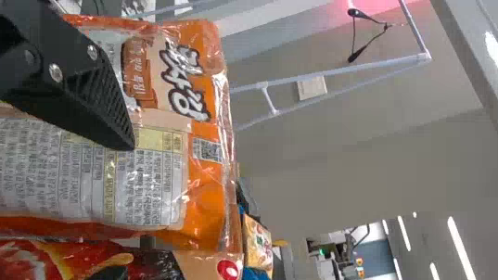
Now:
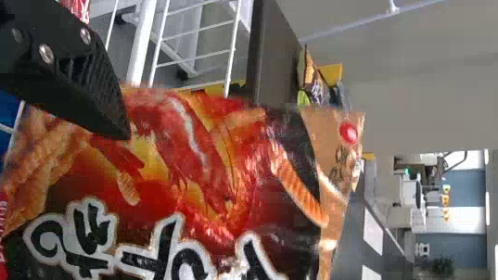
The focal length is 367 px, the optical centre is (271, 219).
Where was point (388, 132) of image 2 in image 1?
[293, 217]
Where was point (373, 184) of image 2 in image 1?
[292, 270]
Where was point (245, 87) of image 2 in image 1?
hidden
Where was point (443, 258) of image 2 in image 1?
out of view
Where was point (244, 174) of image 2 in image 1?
moved
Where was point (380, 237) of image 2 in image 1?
out of view
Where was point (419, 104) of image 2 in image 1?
[315, 189]
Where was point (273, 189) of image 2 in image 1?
moved
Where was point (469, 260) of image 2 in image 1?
out of view
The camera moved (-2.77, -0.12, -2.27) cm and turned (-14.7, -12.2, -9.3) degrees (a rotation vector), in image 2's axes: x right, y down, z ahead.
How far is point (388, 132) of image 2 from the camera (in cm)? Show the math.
In image 1: (293, 217)
Lens distortion: small
Without the rotation = (293, 217) rotated by (14.7, 12.2, 9.3) degrees = (384, 129)
Disparity in x = 384 − 388 = -4 px, too small to triangulate
Estimated depth ≈ 171.8 cm
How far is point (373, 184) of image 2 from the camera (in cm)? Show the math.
In image 1: (292, 270)
Lens distortion: small
Without the rotation = (292, 270) rotated by (14.7, 12.2, 9.3) degrees = (371, 185)
Disparity in x = 371 − 373 = -2 px, too small to triangulate
Estimated depth ≈ 583.5 cm
